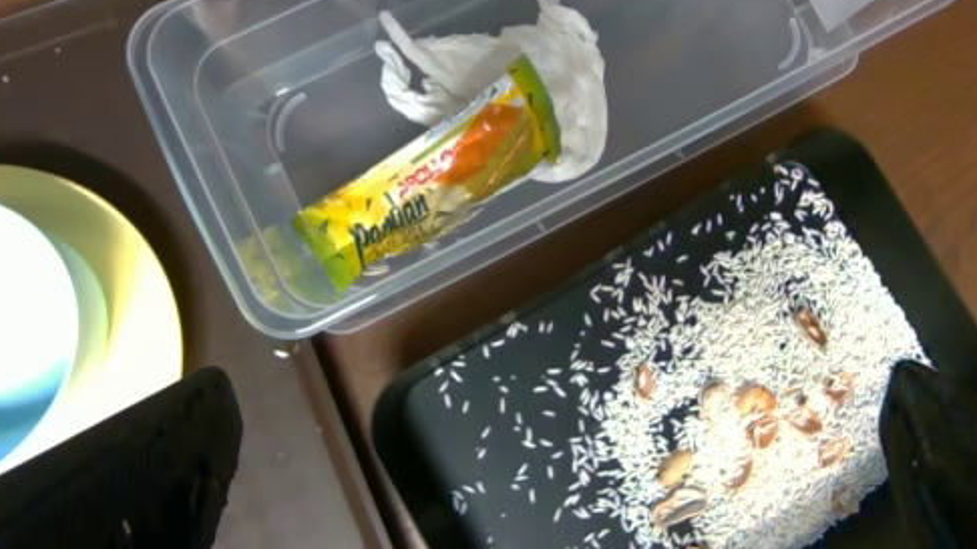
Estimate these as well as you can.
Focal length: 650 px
Please estimate the fingertips' distance from the green-and-orange snack wrapper. A rough figure will do.

9 in

Depth estimate for the white tissue, please. A rough figure will do.

13 in

sideways and vertical correction to aim the gripper at the black tray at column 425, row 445? A rough figure will do.

left 2 in, down 7 in

To center the gripper on the yellow plate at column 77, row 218, go left or right?

left

would 4 in of forward travel leave the gripper short of the yellow plate
Return a boolean.

true

